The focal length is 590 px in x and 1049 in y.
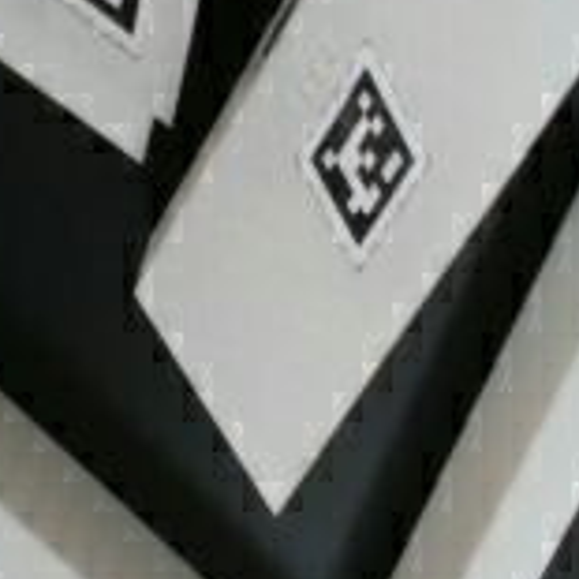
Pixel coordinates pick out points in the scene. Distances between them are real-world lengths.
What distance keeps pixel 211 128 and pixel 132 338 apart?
49 millimetres

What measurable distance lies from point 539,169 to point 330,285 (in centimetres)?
7.7

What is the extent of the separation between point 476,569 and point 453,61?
0.090m

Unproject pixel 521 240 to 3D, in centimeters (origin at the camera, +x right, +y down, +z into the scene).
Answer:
(7.6, -0.9, 20.0)

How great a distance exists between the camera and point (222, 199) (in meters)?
0.160

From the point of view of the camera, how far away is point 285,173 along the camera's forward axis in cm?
16.0

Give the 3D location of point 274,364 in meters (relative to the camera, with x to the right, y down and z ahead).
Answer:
(-0.004, 0.012, 0.171)

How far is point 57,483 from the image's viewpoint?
19.4cm

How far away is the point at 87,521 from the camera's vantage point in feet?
0.640

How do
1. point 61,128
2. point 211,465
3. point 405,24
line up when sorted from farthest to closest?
1. point 211,465
2. point 61,128
3. point 405,24

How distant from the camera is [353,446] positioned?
0.213 metres

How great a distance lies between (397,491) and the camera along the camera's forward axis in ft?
0.712

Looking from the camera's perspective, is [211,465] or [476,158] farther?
[211,465]

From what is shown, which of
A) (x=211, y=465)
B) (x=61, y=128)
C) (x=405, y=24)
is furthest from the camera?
(x=211, y=465)

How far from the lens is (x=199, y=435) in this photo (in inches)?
8.19

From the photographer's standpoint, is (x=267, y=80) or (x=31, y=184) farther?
(x=31, y=184)

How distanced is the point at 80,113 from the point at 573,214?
6.08 inches

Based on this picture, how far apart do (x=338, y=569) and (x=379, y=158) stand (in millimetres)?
100

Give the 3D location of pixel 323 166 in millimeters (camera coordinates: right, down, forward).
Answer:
(9, -19, 160)

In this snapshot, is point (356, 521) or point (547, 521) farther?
point (356, 521)

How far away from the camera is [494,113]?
0.160 meters

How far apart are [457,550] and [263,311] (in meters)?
0.081

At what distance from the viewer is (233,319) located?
0.548ft
